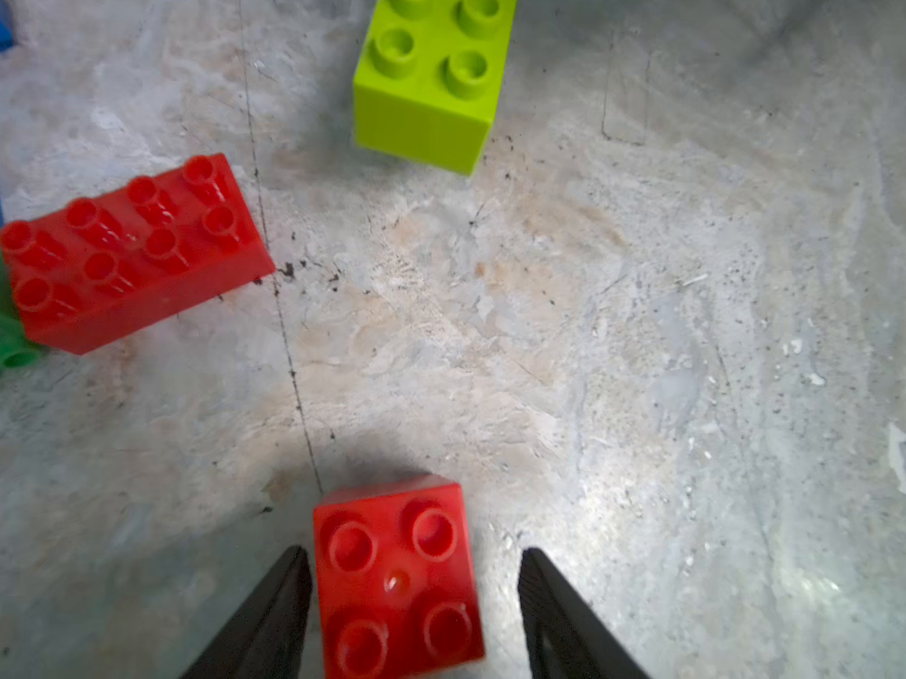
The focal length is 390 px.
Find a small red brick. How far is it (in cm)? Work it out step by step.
Location: (398, 580)
Edge pixels: (317, 590), (472, 569)
Size in the image = √((472 - 317)² + (590 - 569)²) = 156 px
Actual size ≈ 3.1 cm
Distance = focal length · actual size / size in the image = 390 · 3.1 / 156 = 7.8 cm
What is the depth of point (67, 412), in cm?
11.3
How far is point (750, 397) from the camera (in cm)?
13.4
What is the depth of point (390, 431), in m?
0.120
